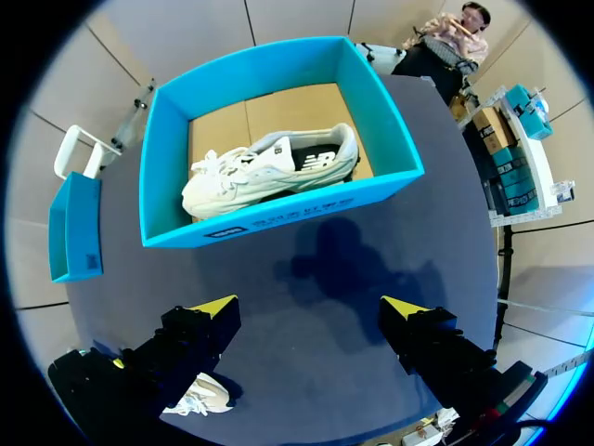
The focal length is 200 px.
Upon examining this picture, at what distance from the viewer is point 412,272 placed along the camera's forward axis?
328mm

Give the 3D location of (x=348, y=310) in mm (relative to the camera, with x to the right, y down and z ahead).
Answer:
(68, 146, 321)

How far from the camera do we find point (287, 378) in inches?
12.05

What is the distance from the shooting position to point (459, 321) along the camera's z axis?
31.8cm

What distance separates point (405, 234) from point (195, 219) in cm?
39.3

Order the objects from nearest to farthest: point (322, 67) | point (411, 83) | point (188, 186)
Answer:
point (188, 186) < point (322, 67) < point (411, 83)

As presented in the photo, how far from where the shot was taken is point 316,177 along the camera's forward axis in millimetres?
247

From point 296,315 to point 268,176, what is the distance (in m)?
0.236

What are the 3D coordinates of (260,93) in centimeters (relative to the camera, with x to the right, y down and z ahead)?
(-10.9, -29.4, 34.3)

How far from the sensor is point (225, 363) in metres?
0.306

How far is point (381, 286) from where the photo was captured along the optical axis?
32.5 cm

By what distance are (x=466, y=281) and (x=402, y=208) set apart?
0.239 metres

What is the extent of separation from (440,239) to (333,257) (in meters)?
0.227

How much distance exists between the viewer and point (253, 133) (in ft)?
1.125

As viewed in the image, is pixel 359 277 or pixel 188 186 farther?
pixel 359 277

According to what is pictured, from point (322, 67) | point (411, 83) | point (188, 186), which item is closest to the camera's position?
point (188, 186)

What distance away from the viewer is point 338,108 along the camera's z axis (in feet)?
1.150

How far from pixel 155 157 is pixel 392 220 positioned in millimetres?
427

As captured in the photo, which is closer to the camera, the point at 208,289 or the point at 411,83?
the point at 208,289

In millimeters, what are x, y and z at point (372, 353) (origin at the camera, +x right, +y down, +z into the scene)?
(123, 245, 313)

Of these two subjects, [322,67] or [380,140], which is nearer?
[380,140]

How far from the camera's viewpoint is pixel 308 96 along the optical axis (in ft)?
1.154

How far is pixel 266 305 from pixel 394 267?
0.240 m
